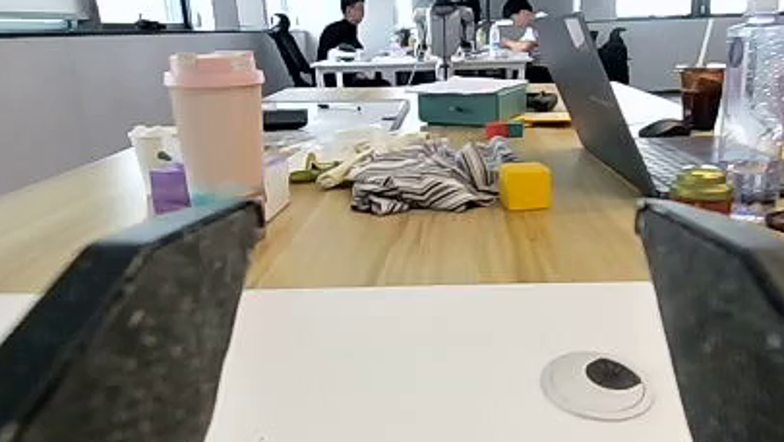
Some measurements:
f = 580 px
Query: What's your best estimate of how long the cup @ (215, 86) is?
Result: Around 0.113 meters.
Query: Quick check: width of the cup @ (215, 86)?
Result: Around 0.069 meters.
Query: please estimate depth for the cup @ (215, 86)
Result: Around 0.501 meters.
